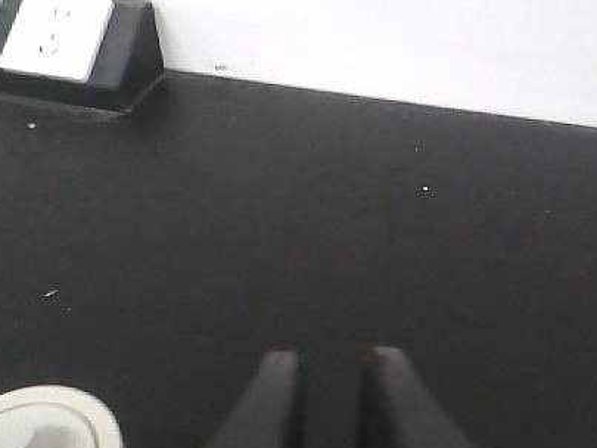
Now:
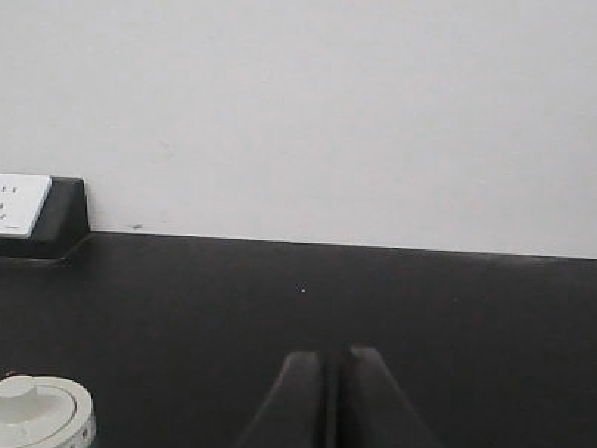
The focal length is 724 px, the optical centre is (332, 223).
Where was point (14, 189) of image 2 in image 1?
[67, 13]
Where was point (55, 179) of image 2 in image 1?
[117, 0]
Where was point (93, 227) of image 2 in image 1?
[167, 64]
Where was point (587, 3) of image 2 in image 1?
out of view
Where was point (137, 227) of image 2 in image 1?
[221, 68]
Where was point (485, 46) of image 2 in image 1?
out of view
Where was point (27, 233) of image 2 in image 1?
[83, 77]
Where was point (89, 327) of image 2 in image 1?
[152, 226]
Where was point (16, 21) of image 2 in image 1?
out of view
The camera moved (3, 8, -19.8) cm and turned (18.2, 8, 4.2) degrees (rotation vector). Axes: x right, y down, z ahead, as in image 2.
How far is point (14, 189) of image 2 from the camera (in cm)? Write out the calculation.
Same point in image 1: (67, 13)
Lens distortion: small
Without the rotation = (67, 13) rotated by (-18.2, -8, -4.2) degrees = (-50, 267)
Shift in y = 267 - 189 = 78 px
Pixels from centre = 267 - 223 = 44 px
Depth = (focal length * move down - pixels from centre * move ahead) / shift = (724 * 8 - 44 * (-19.8)) / 78 = (5792 - (-871.2)) / 78 = 6663.2 / 78 = 85.4 cm
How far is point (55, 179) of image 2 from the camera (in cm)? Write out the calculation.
Same point in image 1: (117, 0)
Lens distortion: small
Without the rotation = (117, 0) rotated by (-18.2, -8, -4.2) degrees = (5, 252)
Shift in y = 252 - 179 = 73 px
Pixels from centre = 252 - 223 = 29 px
Depth = (focal length * move down - pixels from centre * move ahead) / shift = (724 * 8 - 29 * (-19.8)) / 73 = (5792 - (-574.2)) / 73 = 6366.2 / 73 = 87.2 cm
